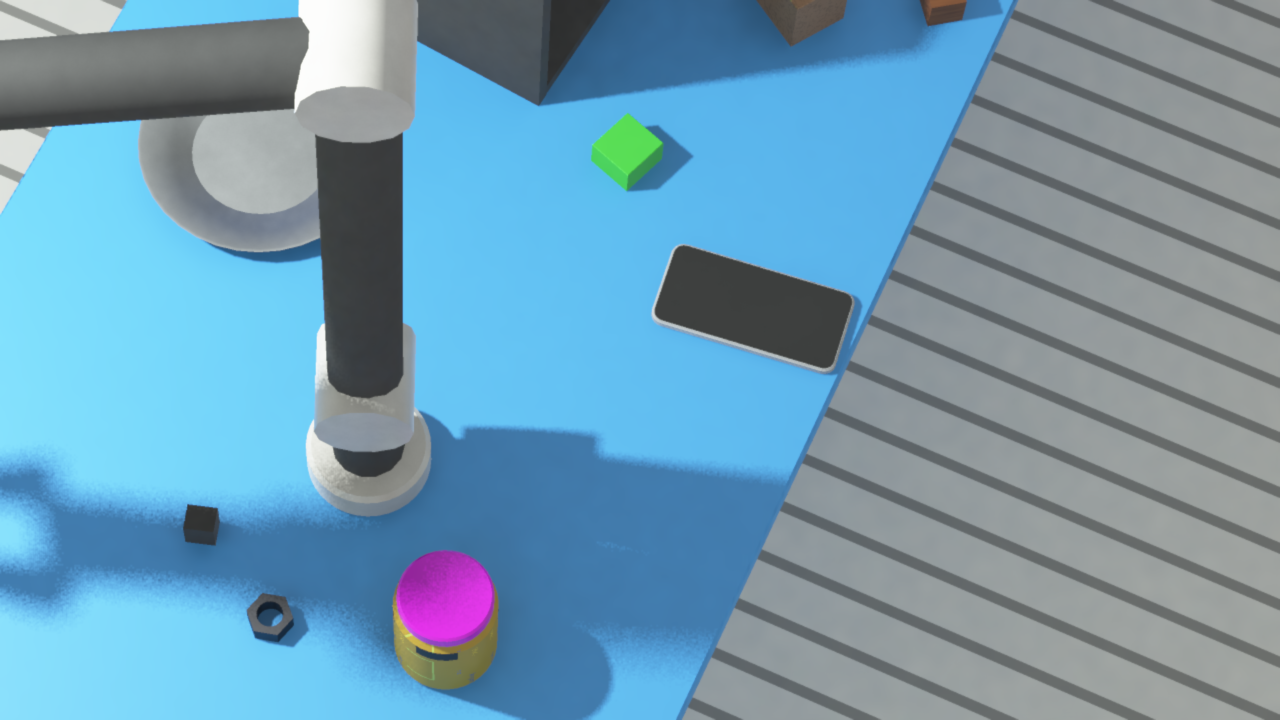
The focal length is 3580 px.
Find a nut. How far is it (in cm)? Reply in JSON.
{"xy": [264, 605], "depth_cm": 279.2}
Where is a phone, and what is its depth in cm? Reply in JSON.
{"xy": [753, 308], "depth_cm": 292.1}
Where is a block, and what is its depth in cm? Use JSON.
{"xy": [627, 151], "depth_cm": 295.2}
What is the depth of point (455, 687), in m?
2.773
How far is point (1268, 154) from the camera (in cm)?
391.5
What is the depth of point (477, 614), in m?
2.695
